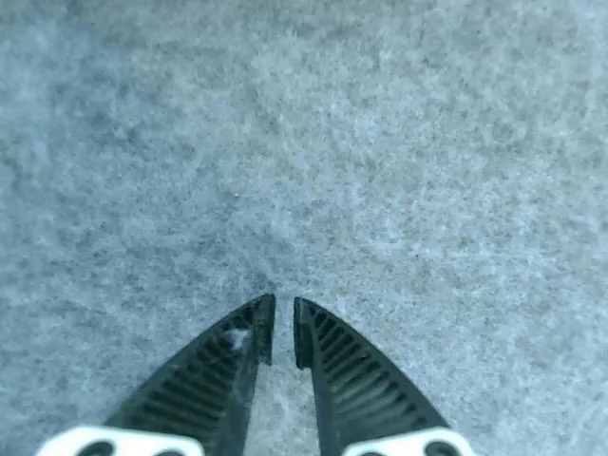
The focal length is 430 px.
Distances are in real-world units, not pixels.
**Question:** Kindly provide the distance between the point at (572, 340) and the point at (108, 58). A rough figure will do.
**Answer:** 0.18 m

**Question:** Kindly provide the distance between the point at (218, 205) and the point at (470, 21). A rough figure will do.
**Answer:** 0.11 m

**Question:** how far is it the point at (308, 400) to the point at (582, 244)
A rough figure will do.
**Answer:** 0.11 m

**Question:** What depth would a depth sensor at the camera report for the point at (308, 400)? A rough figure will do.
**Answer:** 0.13 m

